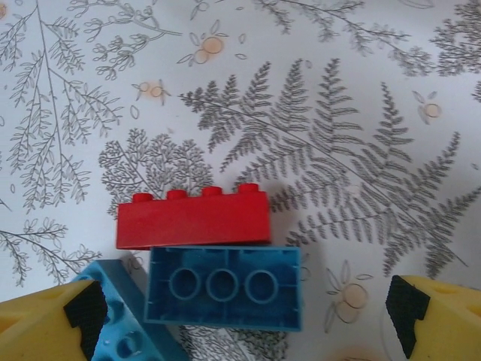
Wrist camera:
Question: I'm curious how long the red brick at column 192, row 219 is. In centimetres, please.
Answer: 6.5

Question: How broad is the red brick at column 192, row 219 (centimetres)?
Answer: 2.0

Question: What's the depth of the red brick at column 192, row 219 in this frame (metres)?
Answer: 0.122

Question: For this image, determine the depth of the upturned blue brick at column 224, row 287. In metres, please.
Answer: 0.123

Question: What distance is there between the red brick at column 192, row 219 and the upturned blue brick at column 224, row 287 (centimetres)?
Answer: 3.2

